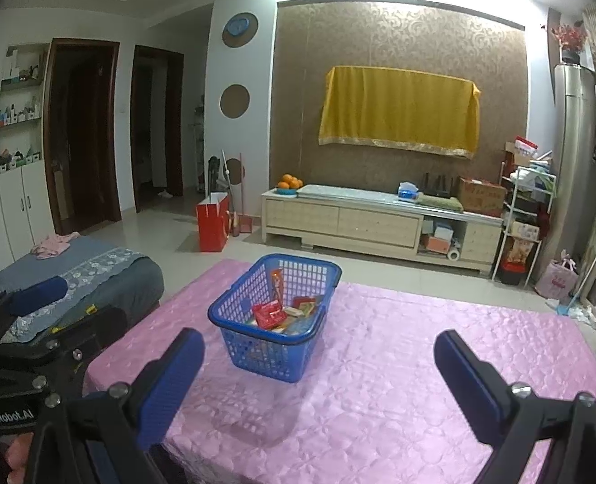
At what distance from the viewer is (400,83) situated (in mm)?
1649

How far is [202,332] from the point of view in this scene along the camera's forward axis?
551 millimetres

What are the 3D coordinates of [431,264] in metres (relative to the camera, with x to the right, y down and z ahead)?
(0.952, 0.157, 1.817)

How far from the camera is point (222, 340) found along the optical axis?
21.05 inches

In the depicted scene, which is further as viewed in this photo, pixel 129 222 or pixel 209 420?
pixel 129 222

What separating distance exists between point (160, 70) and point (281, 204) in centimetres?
319.1

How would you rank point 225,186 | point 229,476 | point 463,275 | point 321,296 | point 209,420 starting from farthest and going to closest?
point 225,186 > point 463,275 > point 321,296 > point 209,420 > point 229,476

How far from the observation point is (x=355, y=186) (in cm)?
212.2

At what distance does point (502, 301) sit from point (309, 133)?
1.862m

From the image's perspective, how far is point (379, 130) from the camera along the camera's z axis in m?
1.821

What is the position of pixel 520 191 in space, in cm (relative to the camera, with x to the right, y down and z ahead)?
(144.4, -34.8, 135.9)

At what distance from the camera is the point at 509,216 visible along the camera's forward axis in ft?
4.675

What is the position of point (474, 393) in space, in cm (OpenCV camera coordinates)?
(6.0, 5.2, 7.0)

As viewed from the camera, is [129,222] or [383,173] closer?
[383,173]

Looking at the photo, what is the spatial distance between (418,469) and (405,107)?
6.608 ft

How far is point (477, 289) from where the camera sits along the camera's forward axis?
1496mm

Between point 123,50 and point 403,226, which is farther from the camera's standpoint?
point 123,50

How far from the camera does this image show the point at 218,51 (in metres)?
2.016

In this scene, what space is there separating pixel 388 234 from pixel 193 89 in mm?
3162

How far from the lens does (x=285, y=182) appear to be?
202.0 cm

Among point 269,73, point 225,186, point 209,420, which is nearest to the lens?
point 209,420

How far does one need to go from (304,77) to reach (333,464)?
7.564 feet

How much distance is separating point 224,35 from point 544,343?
2.903 m
